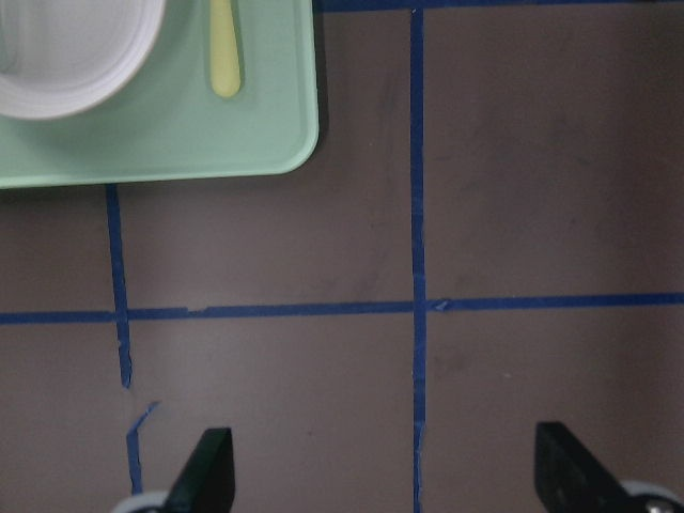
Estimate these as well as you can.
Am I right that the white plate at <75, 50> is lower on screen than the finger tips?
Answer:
No.
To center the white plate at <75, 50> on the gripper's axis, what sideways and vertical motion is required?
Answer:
It's 21.9 centimeters left and 19.2 centimeters up.
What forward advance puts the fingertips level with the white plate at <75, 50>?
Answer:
23.5 centimeters in the pointing direction.
